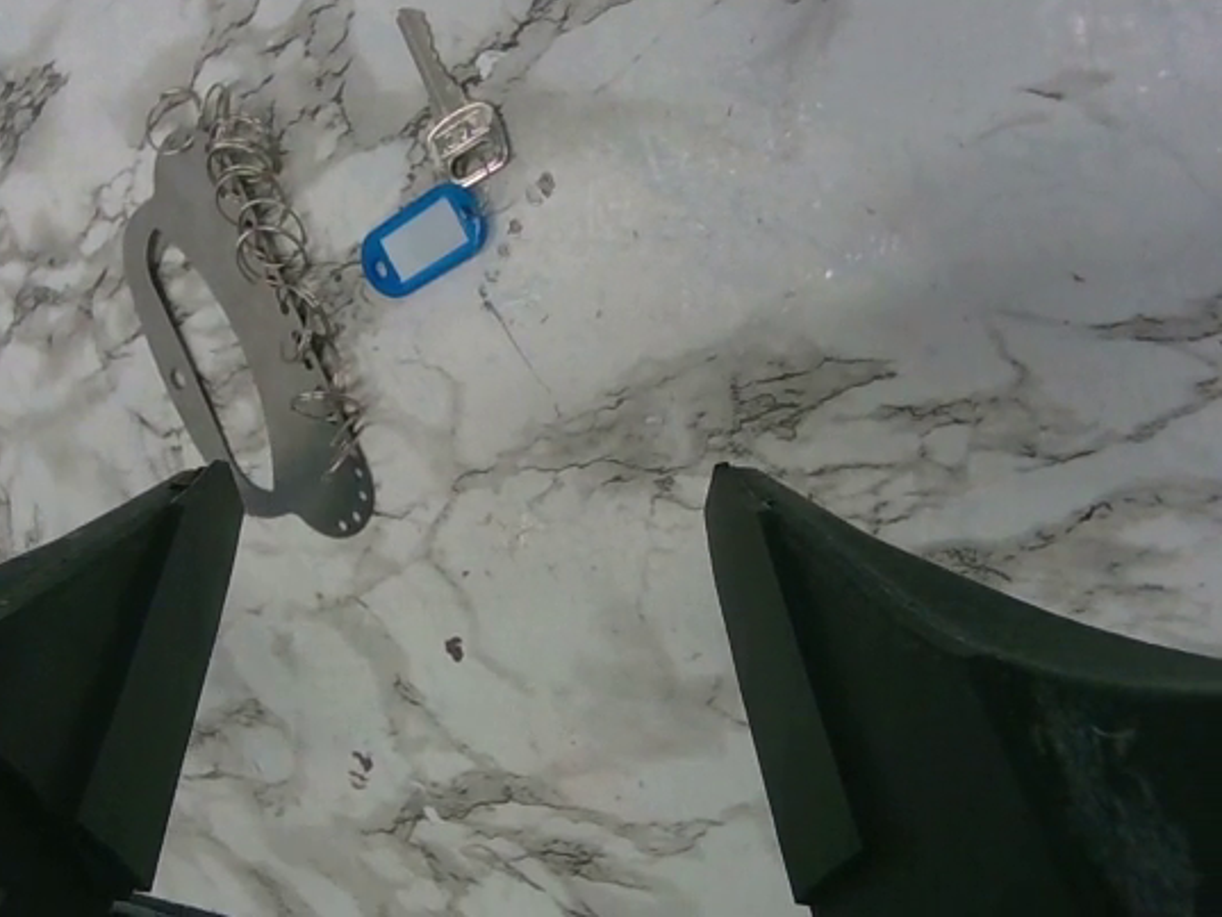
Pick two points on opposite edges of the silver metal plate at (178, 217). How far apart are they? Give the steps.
Actual span ≈ 13.4 cm
Edges: (155, 192), (316, 528)
Span in the image = √((316 − 155)² + (528 − 192)²) = 373 px
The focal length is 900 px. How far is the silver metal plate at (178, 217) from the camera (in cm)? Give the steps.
Distance from the camera = focal length × actual span / span in the image = 900 × 13.4 / 373 = 32.3 cm
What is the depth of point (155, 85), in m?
0.310
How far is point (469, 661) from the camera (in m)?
0.298
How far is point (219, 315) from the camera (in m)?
0.322
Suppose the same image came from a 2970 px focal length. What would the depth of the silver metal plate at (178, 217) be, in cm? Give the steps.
Distance from the camera = focal length × actual span / span in the image = 2970 × 13.4 / 373 = 106.7 cm
